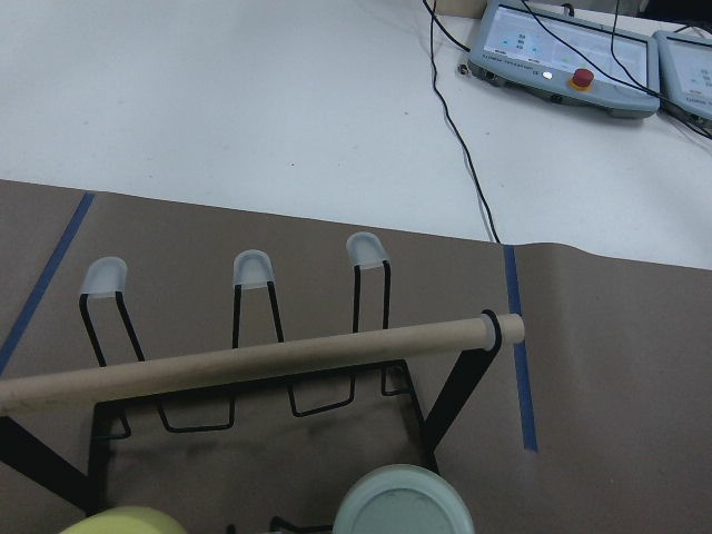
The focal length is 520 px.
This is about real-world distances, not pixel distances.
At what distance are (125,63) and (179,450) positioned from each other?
25.34 inches

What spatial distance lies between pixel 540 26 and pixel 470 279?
0.632 m

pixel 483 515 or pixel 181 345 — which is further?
pixel 181 345

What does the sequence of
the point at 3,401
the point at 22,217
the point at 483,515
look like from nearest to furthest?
the point at 3,401 < the point at 483,515 < the point at 22,217

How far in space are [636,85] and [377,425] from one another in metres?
0.721

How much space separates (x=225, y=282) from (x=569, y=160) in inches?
21.21

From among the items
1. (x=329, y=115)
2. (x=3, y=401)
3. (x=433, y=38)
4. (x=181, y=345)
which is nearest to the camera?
(x=3, y=401)

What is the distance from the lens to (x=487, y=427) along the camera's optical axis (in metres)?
0.394

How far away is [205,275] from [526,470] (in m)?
0.301

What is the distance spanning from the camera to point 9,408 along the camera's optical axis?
197 mm

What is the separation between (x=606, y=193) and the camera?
2.334 ft

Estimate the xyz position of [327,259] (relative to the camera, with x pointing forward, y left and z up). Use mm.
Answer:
(471, 26, 9)

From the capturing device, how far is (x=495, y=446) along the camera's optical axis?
1.266 feet

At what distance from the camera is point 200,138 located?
0.700 m

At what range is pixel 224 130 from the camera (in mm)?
713

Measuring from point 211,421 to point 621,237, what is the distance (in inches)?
21.79

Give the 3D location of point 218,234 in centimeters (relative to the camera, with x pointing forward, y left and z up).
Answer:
(47.6, 12.7, 3.3)

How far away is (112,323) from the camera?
1.357 ft

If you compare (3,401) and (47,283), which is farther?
(47,283)

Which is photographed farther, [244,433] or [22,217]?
[22,217]

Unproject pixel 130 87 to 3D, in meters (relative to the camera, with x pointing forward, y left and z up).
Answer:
(0.748, 0.327, 0.265)

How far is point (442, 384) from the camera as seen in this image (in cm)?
41.1

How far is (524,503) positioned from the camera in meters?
0.364
